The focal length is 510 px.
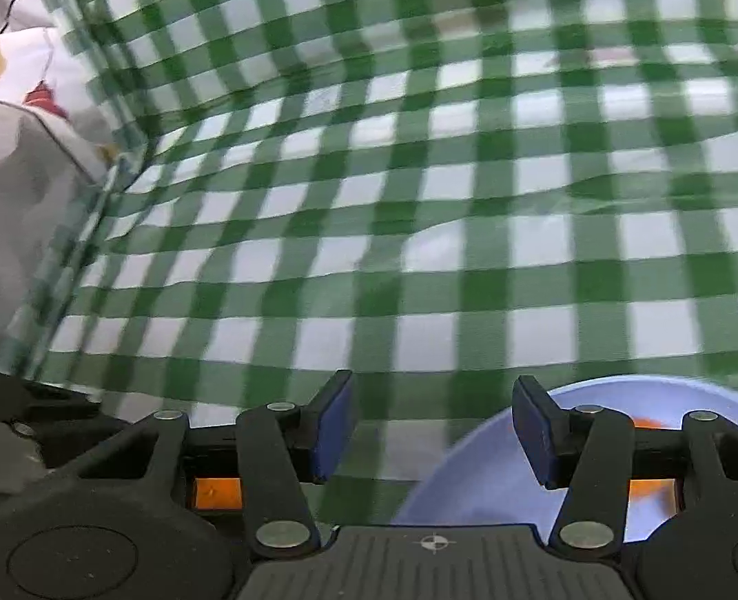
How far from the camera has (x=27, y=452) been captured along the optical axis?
165 mm

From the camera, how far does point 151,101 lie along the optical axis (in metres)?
0.48

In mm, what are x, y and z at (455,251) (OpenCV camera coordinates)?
(49, -27, 287)

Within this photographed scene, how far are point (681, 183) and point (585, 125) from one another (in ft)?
0.26

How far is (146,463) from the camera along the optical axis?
3.28 inches

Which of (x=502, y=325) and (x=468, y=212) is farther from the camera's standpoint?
(x=468, y=212)

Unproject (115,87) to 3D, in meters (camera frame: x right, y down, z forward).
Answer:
(-0.252, -0.197, 0.425)

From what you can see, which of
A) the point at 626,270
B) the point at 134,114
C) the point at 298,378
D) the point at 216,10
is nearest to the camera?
the point at 626,270

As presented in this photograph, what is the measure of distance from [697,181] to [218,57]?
1.354 ft

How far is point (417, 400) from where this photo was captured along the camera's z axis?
10.02 inches

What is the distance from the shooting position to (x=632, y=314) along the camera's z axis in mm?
229

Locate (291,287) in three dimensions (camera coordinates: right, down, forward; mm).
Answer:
(-48, -7, 316)

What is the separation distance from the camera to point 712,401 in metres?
0.17

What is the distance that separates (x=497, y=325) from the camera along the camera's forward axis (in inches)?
10.08

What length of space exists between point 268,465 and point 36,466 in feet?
0.48

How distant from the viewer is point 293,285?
316 millimetres

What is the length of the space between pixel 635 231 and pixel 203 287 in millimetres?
276

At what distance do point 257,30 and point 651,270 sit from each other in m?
0.38

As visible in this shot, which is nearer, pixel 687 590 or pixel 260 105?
pixel 687 590

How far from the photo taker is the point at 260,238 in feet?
1.15

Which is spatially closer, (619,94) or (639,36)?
(619,94)

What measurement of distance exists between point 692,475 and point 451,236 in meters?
0.24

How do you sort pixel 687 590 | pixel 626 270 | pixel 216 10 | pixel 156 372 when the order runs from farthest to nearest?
pixel 216 10 → pixel 156 372 → pixel 626 270 → pixel 687 590
